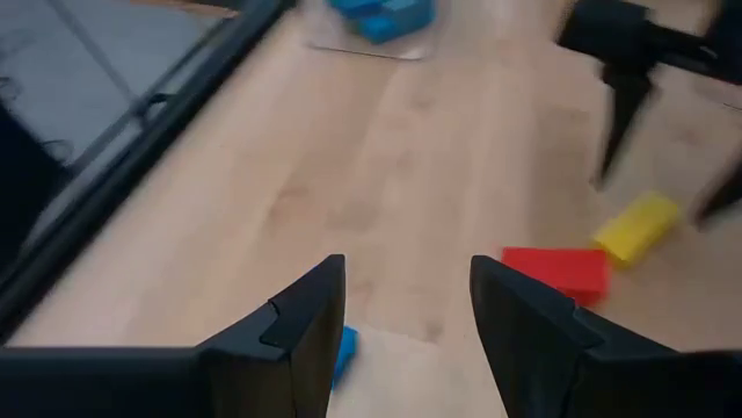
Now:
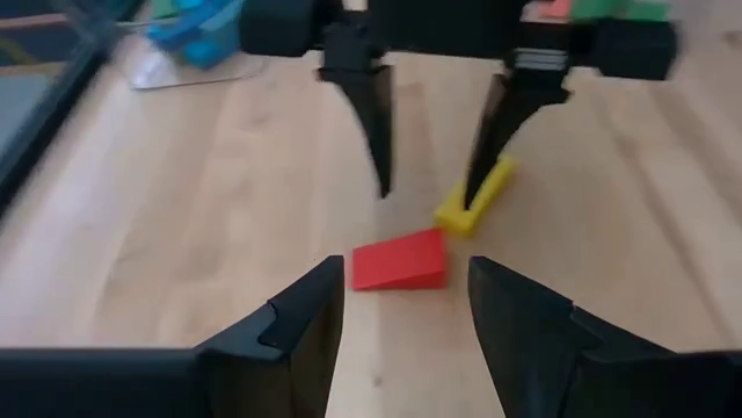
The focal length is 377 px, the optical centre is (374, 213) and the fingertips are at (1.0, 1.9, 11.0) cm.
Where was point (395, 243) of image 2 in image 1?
[553, 253]
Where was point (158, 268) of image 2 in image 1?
[316, 211]
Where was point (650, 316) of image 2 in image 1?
out of view
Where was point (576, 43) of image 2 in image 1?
out of view
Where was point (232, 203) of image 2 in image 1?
[390, 173]
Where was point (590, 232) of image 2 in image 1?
out of view
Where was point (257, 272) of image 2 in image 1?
[407, 240]
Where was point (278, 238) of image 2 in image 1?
[430, 217]
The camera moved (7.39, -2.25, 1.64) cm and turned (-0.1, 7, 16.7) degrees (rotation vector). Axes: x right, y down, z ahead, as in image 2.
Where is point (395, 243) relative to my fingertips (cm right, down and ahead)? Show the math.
In image 1: (553, 253)
Lens distortion: small
Corrected for the turn = (553, 253) rotated by (0.1, -7, -16.7) degrees = (504, 206)
Disparity in x = 504 - 395 = 109 px
Pixels from centre = 504 - 374 = 130 px
Depth = (focal length * move right - pixels from centre * move ahead) / disparity = (377 * 7.39 - 130 * 1.64) / 109 = (2786.03 - 213.2) / 109 = 2572.83 / 109 = 23.6 cm
Right of the camera = (x - centre x) * depth / focal length = (395 - 374) * 23.6 / 377 = 1.3 cm
Down from the camera = (y - centre y) * depth / focal length = (243 - 213) * 23.6 / 377 = 1.9 cm
From the fingertips = (right, down, depth) - fingertips = (1.3, 1.9, 23.6) - (1.0, 1.9, 11.0) = (0.3, 0.0, 12.6) cm
Is that point where the fingertips would close? no
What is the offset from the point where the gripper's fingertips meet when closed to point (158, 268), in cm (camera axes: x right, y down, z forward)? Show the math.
In image 1: (316, 211)
Lens distortion: small
Corrected for the turn = (316, 211) rotated by (0.1, -7, -16.7) degrees = (270, 234)
Disparity in x = 270 - 158 = 112 px
Pixels from centre = 270 - 374 = -104 px
Depth = (focal length * move right - pixels from centre * move ahead) / disparity = (377 * 7.39 - (-104) * 1.64) / 112 = (2786.03 - (-170.56)) / 112 = 2956.59 / 112 = 26.4 cm
Right of the camera ~ -15.3 cm
Down from the camera ~ 3.9 cm
From the fingertips = (right, down, depth) - fingertips = (-15.3, 3.9, 26.4) - (1.0, 1.9, 11.0) = (-16.3, 2.0, 15.4) cm
Is that point where the fingertips would close? no
